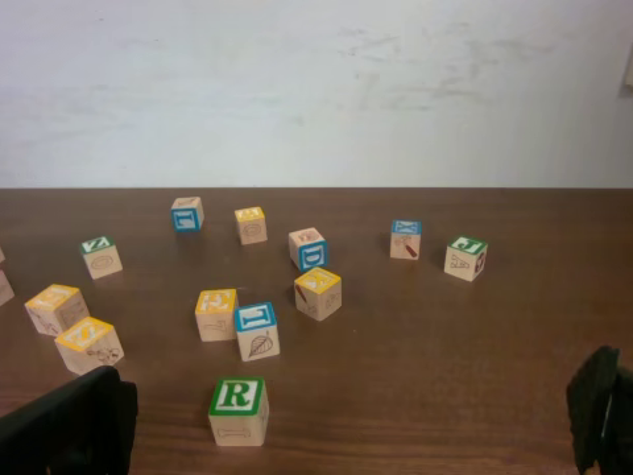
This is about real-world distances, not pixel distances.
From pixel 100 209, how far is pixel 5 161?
0.196m

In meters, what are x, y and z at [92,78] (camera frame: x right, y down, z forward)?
(-0.302, -0.215, 0.586)

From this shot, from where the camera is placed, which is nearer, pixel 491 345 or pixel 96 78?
pixel 491 345

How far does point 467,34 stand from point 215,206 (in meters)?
0.393

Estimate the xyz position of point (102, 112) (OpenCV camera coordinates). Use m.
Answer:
(-0.300, -0.175, 0.608)

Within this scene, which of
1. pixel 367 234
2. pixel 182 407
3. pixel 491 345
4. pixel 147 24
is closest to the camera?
pixel 182 407

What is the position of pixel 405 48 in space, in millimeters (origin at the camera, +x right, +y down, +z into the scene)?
(112, -238, 532)

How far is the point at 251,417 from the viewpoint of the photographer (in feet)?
0.849

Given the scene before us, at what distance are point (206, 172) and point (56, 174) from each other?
0.770 ft

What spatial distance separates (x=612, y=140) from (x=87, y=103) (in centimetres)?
72.6

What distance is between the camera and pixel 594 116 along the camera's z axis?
0.551 m

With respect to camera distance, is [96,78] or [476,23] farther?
[96,78]

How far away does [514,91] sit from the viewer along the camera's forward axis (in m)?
0.545

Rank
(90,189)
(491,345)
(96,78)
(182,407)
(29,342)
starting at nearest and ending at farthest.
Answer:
(182,407), (491,345), (29,342), (96,78), (90,189)

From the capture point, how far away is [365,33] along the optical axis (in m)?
0.528

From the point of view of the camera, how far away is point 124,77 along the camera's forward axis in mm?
582

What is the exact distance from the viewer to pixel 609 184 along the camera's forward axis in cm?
59.5

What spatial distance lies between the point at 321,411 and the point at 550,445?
0.148 meters

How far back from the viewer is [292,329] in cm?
36.9

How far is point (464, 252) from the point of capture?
40.9cm

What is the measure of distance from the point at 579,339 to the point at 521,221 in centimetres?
21.2

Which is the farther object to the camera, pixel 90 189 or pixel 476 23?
pixel 90 189

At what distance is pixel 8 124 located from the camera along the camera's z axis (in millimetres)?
630
